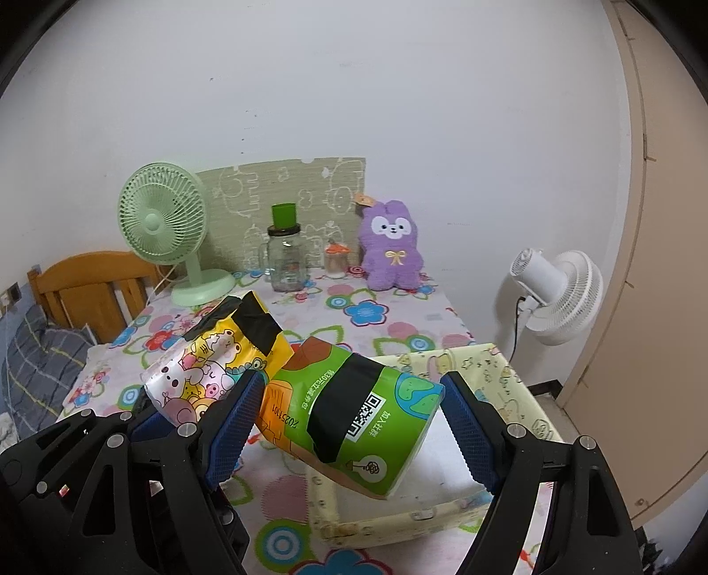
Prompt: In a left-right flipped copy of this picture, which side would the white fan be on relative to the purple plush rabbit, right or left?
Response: left

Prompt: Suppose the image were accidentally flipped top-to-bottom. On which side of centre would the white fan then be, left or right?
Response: right

